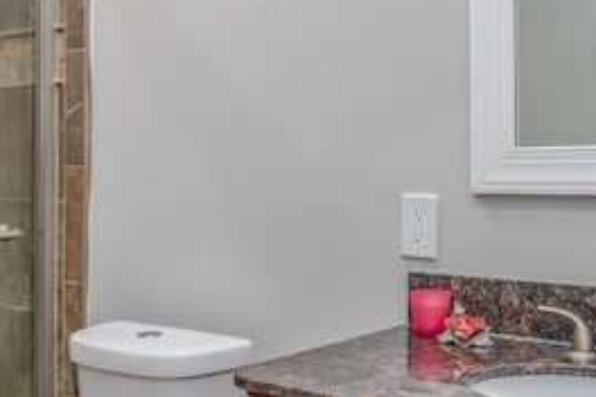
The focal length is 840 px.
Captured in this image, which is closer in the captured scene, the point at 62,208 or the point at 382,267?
the point at 382,267

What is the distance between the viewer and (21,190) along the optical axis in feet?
7.21

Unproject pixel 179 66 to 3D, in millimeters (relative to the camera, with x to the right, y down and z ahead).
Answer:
(-271, -306, 1952)

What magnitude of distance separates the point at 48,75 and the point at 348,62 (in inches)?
35.9

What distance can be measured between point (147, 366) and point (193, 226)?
38cm

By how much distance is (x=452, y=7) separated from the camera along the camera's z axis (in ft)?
4.94

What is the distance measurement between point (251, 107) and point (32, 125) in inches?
27.0

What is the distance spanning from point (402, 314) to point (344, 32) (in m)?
0.57

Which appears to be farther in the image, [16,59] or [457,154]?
[16,59]

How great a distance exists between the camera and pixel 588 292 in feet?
4.40

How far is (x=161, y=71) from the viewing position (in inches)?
78.2

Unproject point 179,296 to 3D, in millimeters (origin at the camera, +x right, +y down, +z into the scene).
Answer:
(-270, 226, 1962)

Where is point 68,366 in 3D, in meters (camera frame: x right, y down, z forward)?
(-0.59, 0.43, 2.22)

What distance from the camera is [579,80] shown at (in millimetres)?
1377

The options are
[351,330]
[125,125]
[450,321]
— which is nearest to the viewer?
[450,321]

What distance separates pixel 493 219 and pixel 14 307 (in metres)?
1.33

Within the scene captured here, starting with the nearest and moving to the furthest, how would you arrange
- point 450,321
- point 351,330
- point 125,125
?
1. point 450,321
2. point 351,330
3. point 125,125

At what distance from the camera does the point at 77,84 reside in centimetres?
216

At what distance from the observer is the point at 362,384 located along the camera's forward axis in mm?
1112

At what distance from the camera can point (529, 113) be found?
142 cm

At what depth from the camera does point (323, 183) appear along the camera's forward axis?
1.70 metres

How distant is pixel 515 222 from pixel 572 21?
0.36 m
